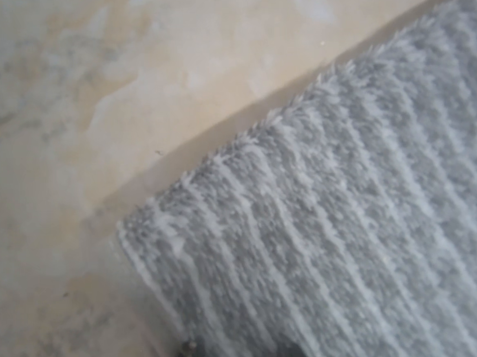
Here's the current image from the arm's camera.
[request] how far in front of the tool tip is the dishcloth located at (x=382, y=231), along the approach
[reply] 1.7 cm.
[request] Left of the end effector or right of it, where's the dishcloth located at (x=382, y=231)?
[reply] Right.
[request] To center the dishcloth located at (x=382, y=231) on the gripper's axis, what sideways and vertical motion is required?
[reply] 5.4 cm to the right, 3.2 cm up.
